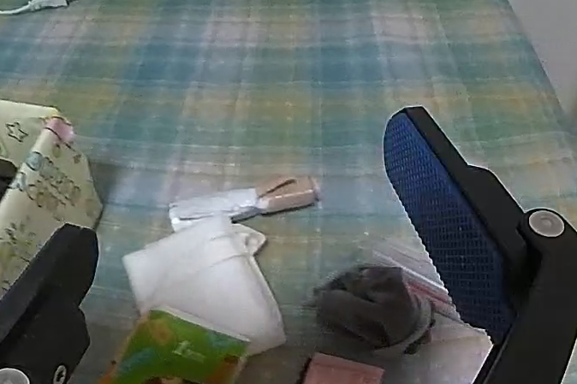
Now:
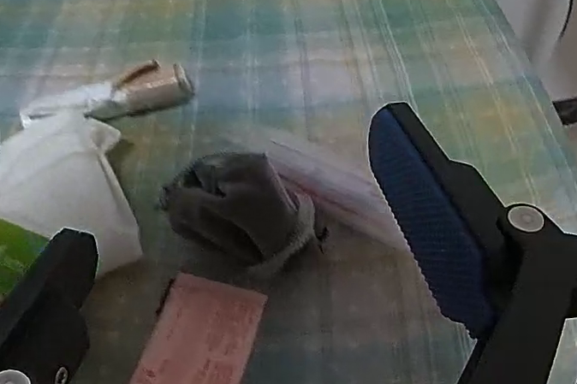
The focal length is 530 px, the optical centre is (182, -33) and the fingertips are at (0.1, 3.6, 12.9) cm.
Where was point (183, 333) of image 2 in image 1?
out of view
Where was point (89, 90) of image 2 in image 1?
[234, 196]
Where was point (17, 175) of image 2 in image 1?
[177, 273]
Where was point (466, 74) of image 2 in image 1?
[539, 186]
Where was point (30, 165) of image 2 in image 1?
[190, 266]
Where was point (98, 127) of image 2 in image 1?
[246, 231]
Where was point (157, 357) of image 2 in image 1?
out of view
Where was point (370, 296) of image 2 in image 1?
[460, 368]
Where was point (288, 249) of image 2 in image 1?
[410, 338]
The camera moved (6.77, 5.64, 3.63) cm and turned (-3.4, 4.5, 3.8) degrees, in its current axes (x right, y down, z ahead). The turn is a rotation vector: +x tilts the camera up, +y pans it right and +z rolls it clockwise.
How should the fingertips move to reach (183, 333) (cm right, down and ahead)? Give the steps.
In image 1: out of view, so can't triangulate
Depth: about 17.3 cm
Right of the camera: about 0.0 cm
Down from the camera: about 14.5 cm
From the fingertips = (right, down, depth) - fingertips = (0.0, 14.5, 17.3) - (0.1, 3.6, 12.9) = (-0.1, 10.9, 4.4) cm
Between the fingers? no
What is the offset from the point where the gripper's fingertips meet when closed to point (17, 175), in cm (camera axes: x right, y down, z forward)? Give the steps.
In image 1: (177, 273)
Lens distortion: too large to triangulate
Depth: about 23.6 cm
Right of the camera: about -8.1 cm
Down from the camera: about 10.2 cm
From the fingertips = (right, down, depth) - fingertips = (-8.1, 10.2, 23.6) - (0.1, 3.6, 12.9) = (-8.2, 6.6, 10.7) cm
Between the fingers? no
